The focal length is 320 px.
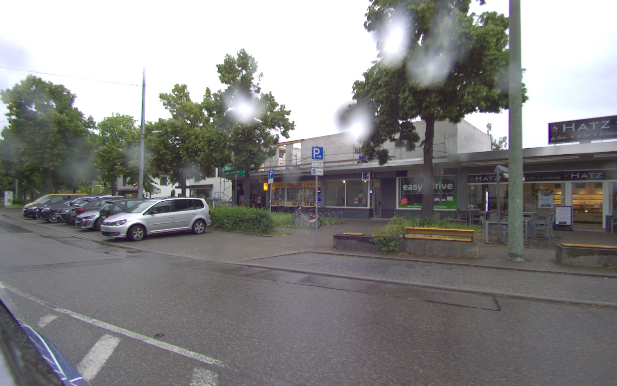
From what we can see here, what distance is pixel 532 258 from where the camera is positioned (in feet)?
27.2

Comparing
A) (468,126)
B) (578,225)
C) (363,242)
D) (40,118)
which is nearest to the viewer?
(363,242)

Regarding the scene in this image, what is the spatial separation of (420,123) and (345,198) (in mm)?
7421

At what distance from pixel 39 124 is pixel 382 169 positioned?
1301 inches

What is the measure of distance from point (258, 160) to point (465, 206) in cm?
1274

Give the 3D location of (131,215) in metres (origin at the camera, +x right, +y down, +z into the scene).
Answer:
(-6.58, 0.86, 12.29)

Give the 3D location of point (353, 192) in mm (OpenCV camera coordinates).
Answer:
(3759, 22, 24000)

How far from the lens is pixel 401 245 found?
357 inches

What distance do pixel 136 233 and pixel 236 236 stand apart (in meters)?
3.85

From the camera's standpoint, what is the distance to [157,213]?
12873mm

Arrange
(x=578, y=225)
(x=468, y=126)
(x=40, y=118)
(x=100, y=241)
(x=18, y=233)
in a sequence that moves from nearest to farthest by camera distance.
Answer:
1. (x=100, y=241)
2. (x=18, y=233)
3. (x=578, y=225)
4. (x=468, y=126)
5. (x=40, y=118)

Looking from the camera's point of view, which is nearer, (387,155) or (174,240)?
(174,240)

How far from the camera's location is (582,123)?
14565 millimetres

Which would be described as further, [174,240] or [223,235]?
[223,235]

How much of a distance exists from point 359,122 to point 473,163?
737cm

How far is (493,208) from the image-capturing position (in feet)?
67.3

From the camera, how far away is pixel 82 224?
50.8 ft

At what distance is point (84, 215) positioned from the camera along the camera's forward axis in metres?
15.7

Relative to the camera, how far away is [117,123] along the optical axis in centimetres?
3845

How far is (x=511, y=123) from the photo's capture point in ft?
26.9

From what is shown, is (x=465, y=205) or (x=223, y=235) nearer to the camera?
(x=223, y=235)

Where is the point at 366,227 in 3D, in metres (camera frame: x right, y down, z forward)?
(3.35, 1.86, 17.02)

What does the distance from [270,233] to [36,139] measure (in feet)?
98.6
